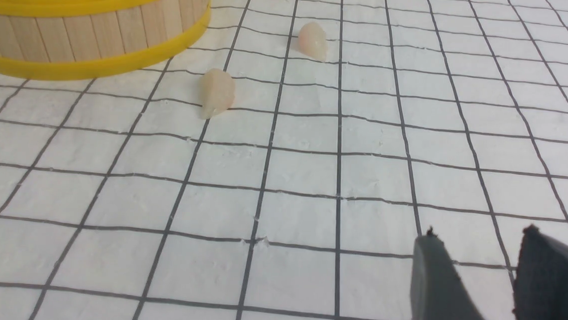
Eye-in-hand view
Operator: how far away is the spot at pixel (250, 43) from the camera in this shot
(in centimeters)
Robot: That's 42.9 cm.
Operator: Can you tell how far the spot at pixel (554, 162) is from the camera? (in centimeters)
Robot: 32.3 cm or so.
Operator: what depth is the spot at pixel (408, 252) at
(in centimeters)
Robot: 26.0 cm from the camera.
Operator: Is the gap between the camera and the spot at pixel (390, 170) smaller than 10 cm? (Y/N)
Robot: N
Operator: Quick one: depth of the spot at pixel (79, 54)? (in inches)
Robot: Depth: 14.3 in.
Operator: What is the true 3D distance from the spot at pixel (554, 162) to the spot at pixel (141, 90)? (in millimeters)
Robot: Around 317 mm.
